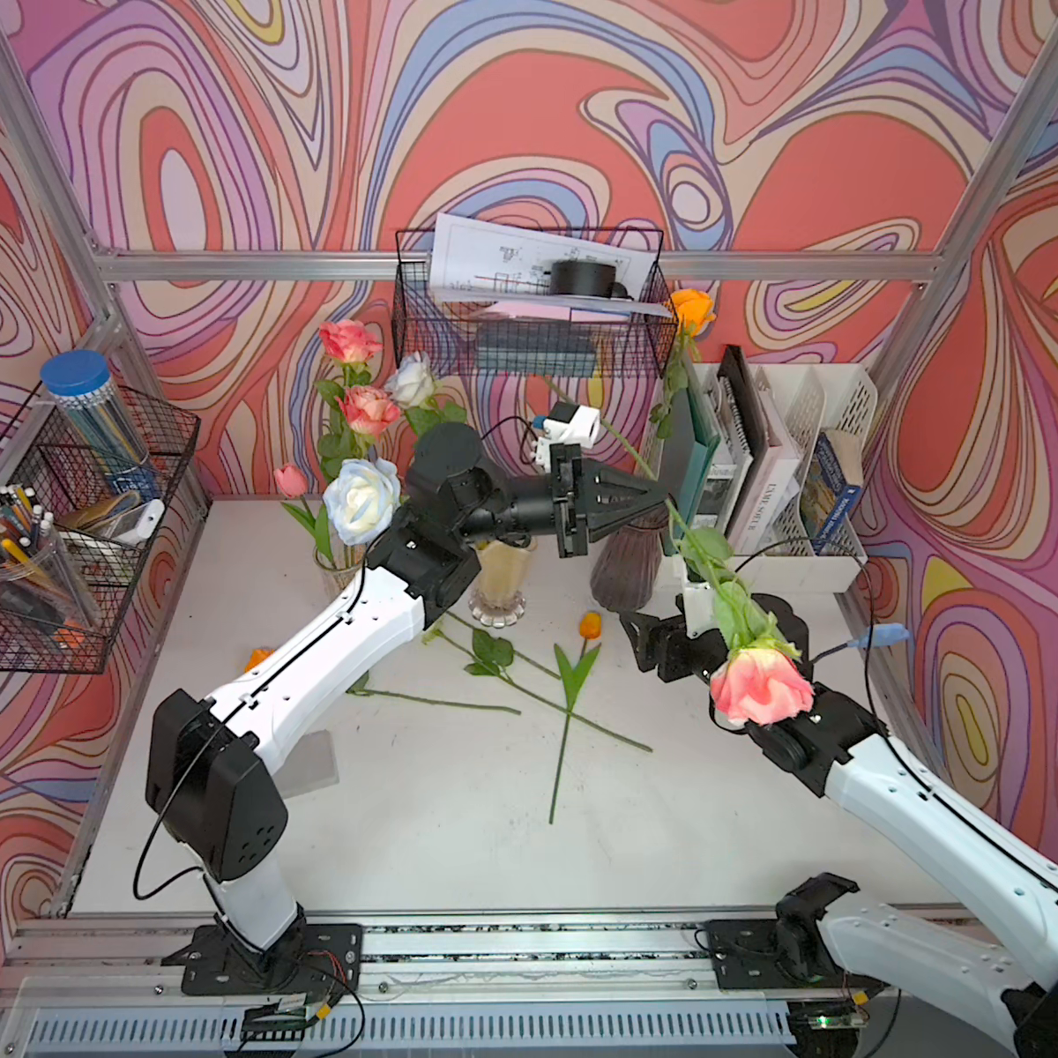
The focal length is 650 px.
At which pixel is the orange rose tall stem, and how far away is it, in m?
(694, 312), 0.876 m
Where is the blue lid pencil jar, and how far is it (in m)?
(80, 381), 0.715 m
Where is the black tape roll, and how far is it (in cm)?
(593, 279), 83.7 cm
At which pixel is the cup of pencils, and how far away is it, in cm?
(11, 547), 58.4 cm
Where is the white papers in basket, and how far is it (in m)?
(473, 261), 0.877 m
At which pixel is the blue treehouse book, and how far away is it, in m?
(828, 500), 1.027 m
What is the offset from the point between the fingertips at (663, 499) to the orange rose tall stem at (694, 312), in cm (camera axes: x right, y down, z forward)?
12.4, -27.9, 29.1
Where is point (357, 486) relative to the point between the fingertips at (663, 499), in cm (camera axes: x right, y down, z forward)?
-28.3, -1.6, 3.4
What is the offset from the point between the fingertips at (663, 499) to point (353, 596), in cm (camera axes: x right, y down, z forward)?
-27.1, 8.5, -4.9
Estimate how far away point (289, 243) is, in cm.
90.8
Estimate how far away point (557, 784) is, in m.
0.884
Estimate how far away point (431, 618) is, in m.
0.572
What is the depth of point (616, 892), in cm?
80.7
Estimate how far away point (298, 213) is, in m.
0.882
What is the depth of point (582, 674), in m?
0.984
